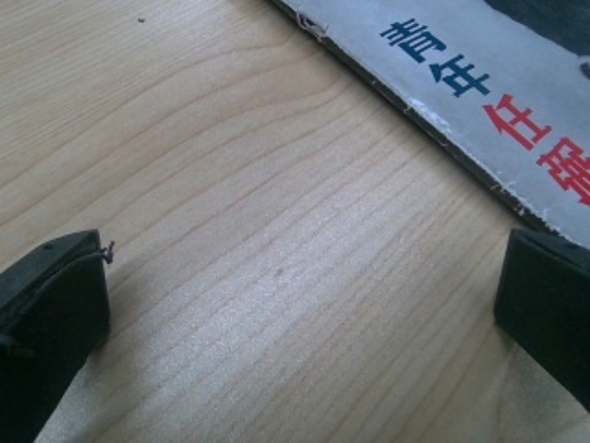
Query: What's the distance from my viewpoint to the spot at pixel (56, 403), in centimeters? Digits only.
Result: 6.4
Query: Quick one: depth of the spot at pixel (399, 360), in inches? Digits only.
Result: 3.7
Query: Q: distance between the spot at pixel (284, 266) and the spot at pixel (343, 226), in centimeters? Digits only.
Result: 1.9
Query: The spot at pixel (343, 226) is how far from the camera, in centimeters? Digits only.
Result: 10.8
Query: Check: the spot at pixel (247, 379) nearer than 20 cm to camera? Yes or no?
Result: Yes.
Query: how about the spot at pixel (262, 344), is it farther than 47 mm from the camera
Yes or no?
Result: Yes.
